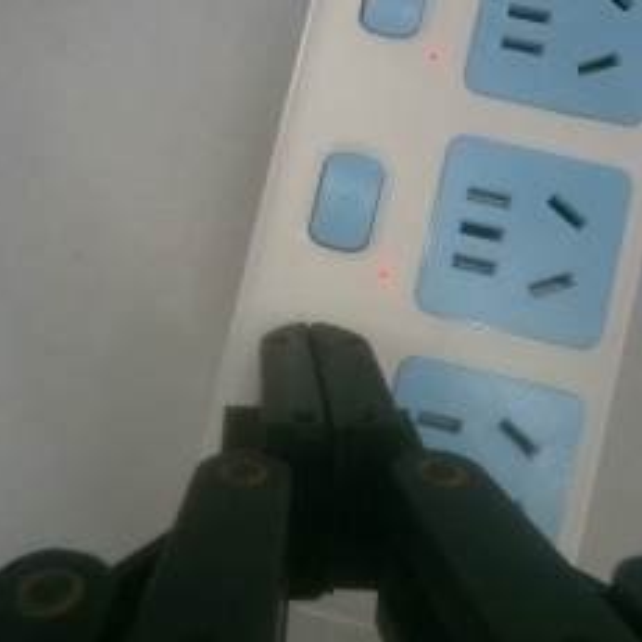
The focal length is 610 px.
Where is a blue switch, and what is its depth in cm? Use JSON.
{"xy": [348, 201], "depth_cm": 11.1}
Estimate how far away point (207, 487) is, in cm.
6.9
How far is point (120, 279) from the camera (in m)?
0.141
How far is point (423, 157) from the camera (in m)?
0.111
